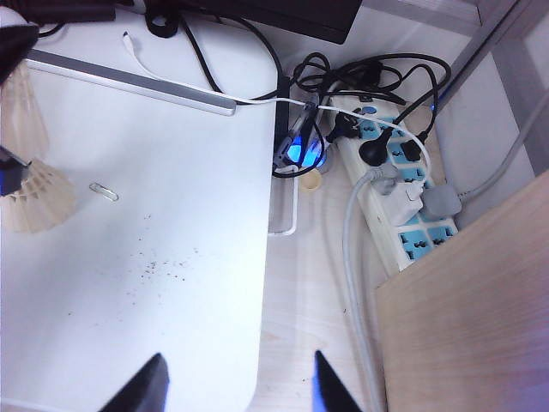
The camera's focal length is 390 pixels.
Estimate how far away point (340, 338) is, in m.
0.401
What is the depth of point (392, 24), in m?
0.511
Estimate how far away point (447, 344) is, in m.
0.306
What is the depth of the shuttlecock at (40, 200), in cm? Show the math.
Real span ~ 5.9 cm
Edges: (14, 230), (63, 175)
Apparent span = sqrt((63 - 14)**2 + (230 - 175)**2) = 74 px
Depth = focal length * real span / apparent span = 390 * 5.9 / 74 = 31.1 cm
